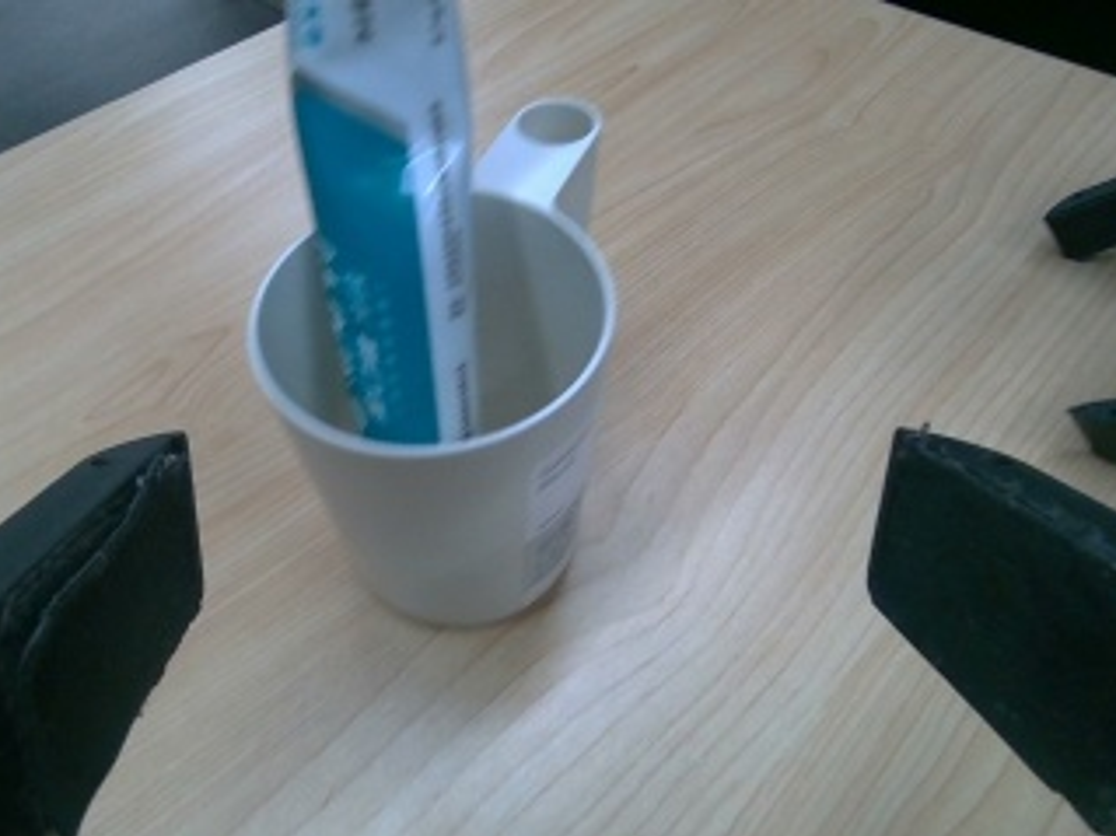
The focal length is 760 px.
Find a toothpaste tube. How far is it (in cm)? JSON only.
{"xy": [376, 47], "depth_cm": 14.5}
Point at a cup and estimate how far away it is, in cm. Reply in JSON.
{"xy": [453, 515], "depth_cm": 15.6}
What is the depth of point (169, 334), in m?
0.29
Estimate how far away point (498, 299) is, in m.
0.19
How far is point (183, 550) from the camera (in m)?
0.09
